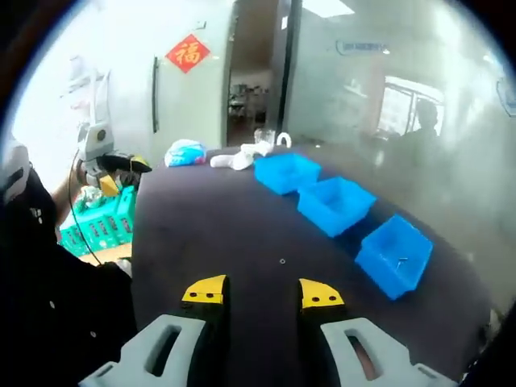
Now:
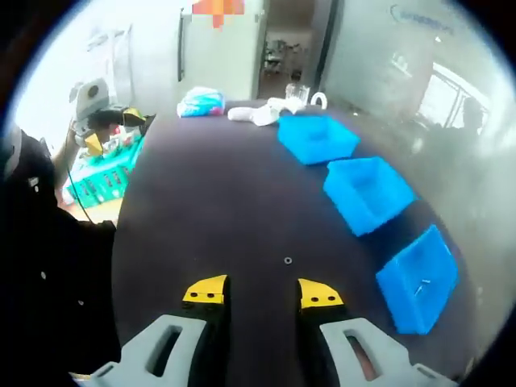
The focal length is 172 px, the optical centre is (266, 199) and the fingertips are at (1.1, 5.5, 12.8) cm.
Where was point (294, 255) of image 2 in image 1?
[285, 258]
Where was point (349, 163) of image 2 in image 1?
[315, 185]
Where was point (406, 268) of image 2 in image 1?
[381, 250]
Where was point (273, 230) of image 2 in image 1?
[264, 244]
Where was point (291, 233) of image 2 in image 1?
[279, 244]
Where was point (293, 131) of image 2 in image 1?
[267, 170]
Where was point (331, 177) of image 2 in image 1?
[302, 199]
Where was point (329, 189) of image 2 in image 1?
[302, 208]
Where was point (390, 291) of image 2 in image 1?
[372, 270]
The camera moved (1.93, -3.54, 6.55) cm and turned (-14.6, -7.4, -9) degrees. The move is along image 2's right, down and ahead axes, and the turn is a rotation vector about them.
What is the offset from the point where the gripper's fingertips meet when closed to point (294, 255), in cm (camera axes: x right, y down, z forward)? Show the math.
Match in image 1: (285, 258)
Lens distortion: small
With the camera's turn undone = (285, 258) rotated by (14.6, 7.4, 9) degrees = (300, 217)
Parallax in y = 217 - 255 = -38 px
Pixels from centre = 217 - 199 = 18 px
Depth = (focal length * move down - pixels from centre * move ahead) / parallax = (172 * (-3.54) - 18 * 6.55) / (-38) = (-608.88 - 117.9) / (-38) = -726.78 / (-38) = 19.1 cm
Right of the camera ≈ 3.2 cm
Down from the camera ≈ 6.5 cm
From the fingertips = (right, down, depth) - fingertips = (3.2, 6.5, 19.1) - (1.1, 5.5, 12.8) = (2.1, 1.0, 6.3) cm
Between the fingers? no
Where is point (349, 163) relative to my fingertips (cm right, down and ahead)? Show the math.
Match in image 1: (315, 185)
Lens distortion: too large to triangulate
Estimated depth ≈ 26.4 cm
Right of the camera ≈ 14.1 cm
Down from the camera ≈ -6.2 cm
From the fingertips = (right, down, depth) - fingertips = (14.1, -6.2, 26.4) - (1.1, 5.5, 12.8) = (13.0, -11.7, 13.6) cm
Between the fingers? no
